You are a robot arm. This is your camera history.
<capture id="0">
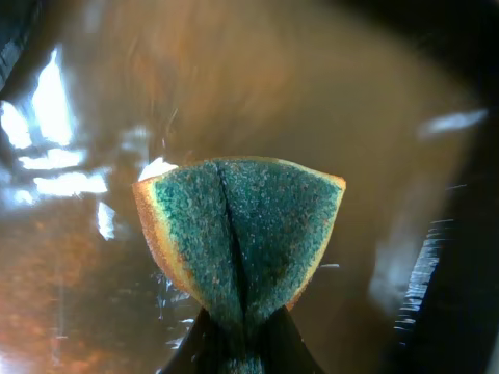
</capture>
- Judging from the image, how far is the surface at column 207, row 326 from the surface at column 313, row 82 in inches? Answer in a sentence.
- The distance from the surface at column 207, row 326 to the surface at column 313, row 82 is 3.7 in.
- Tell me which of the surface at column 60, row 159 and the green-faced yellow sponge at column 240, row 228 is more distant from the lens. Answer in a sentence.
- Depth comparison of the surface at column 60, row 159 and the green-faced yellow sponge at column 240, row 228: the farther is the surface at column 60, row 159.
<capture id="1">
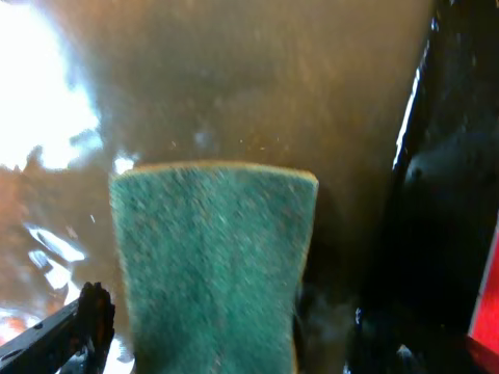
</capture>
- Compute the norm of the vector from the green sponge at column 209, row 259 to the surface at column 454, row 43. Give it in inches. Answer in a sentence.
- The segment joining the green sponge at column 209, row 259 and the surface at column 454, row 43 has a length of 3.9 in.
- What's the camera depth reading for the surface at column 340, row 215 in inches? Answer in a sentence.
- Looking through the camera, the surface at column 340, row 215 is about 4.6 in away.
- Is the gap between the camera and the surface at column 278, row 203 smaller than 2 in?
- no
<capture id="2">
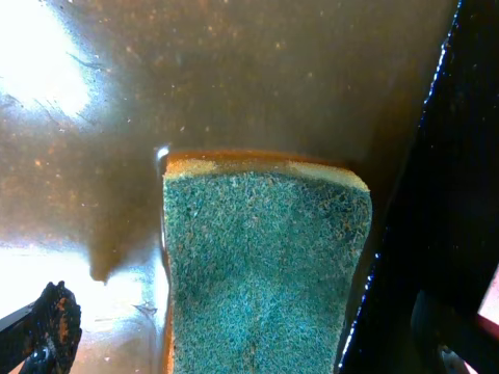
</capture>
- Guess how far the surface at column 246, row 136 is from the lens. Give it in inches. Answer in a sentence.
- The photo places the surface at column 246, row 136 at a depth of 4.1 in.
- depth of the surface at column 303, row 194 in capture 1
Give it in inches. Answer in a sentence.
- The surface at column 303, row 194 in capture 1 lies at roughly 4.3 in from the camera.
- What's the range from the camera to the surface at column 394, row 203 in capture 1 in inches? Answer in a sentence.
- The camera sees the surface at column 394, row 203 in capture 1 at a depth of 4.5 in.
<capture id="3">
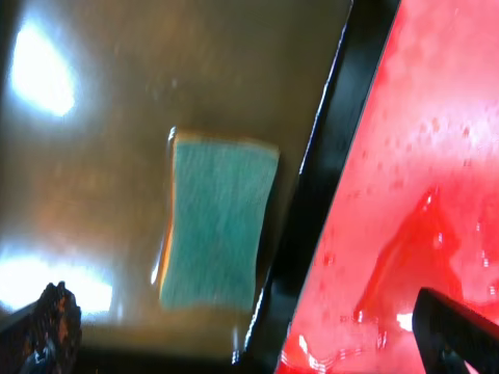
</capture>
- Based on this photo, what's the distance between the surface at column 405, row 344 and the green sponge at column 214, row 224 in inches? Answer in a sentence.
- As the crow flies, the surface at column 405, row 344 to the green sponge at column 214, row 224 is 7.3 in.
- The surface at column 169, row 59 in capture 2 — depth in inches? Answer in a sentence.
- Relative to the camera, the surface at column 169, row 59 in capture 2 sits at a depth of 3.7 in.
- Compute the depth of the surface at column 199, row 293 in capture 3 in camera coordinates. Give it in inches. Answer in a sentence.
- Measured from the camera, the surface at column 199, row 293 in capture 3 is 7.3 in away.
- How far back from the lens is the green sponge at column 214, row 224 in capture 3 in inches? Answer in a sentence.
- The estimated depth of the green sponge at column 214, row 224 in capture 3 from the camera is 6.9 in.
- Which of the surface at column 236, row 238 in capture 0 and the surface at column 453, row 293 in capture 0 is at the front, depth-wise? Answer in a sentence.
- Depth-wise, of the surface at column 236, row 238 in capture 0 and the surface at column 453, row 293 in capture 0, the nearer is the surface at column 236, row 238 in capture 0.
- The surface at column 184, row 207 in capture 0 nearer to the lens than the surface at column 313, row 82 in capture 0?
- yes
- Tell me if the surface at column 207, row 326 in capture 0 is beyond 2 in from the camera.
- yes
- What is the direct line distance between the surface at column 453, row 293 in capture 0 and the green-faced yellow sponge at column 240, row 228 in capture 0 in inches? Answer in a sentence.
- The distance from the surface at column 453, row 293 in capture 0 to the green-faced yellow sponge at column 240, row 228 in capture 0 is 3.9 in.
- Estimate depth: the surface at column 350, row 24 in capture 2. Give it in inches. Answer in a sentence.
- The surface at column 350, row 24 in capture 2 lies at roughly 3.9 in from the camera.
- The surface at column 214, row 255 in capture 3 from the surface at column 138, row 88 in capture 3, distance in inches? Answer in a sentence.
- Between the surface at column 214, row 255 in capture 3 and the surface at column 138, row 88 in capture 3, the distance is 3.8 in.
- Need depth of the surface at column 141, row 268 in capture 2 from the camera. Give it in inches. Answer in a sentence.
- Along the camera's viewing axis, the surface at column 141, row 268 in capture 2 is 4.4 in out.
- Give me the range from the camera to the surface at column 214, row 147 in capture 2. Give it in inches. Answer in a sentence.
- The camera depth at the surface at column 214, row 147 in capture 2 is 4.1 in.
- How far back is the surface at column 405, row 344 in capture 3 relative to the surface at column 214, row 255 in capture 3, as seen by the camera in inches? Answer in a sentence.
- From the camera, the surface at column 405, row 344 in capture 3 is more distant than the surface at column 214, row 255 in capture 3 by 2.9 in.
